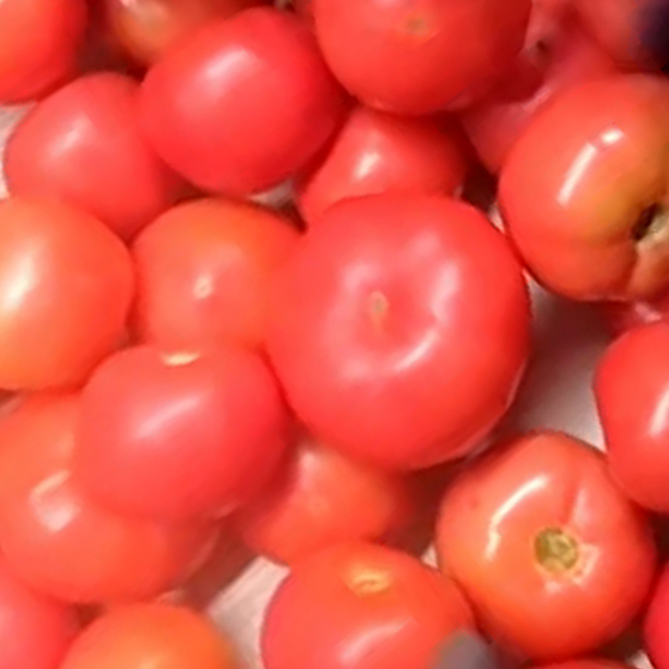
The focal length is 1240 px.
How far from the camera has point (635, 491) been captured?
414 millimetres

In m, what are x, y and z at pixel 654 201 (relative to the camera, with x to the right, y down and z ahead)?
(0.106, -0.044, 0.402)

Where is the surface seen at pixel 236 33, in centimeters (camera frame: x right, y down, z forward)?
(-3.4, -10.5, 43.2)

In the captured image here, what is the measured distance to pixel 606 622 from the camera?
1.407 feet

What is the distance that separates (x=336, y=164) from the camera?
18.11 inches

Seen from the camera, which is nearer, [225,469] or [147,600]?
[225,469]

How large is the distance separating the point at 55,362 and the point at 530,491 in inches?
6.64

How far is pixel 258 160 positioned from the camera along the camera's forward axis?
0.45m

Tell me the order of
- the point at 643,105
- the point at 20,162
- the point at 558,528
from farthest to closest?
the point at 20,162 > the point at 558,528 > the point at 643,105

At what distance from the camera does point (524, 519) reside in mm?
433

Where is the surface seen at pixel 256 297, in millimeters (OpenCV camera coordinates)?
(-28, -14, 459)

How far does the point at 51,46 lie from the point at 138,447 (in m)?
0.16

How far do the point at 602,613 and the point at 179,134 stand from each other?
22.3cm

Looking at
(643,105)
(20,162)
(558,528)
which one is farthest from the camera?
(20,162)

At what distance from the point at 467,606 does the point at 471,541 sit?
2.3 centimetres

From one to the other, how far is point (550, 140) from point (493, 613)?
0.539ft

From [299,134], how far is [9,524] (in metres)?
0.17

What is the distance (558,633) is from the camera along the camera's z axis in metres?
0.43

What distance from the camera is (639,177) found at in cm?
39.7

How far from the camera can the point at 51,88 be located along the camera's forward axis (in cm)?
47.3

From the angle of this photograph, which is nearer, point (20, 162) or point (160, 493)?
point (160, 493)

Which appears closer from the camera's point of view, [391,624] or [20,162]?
[391,624]

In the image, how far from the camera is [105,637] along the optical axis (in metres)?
0.45
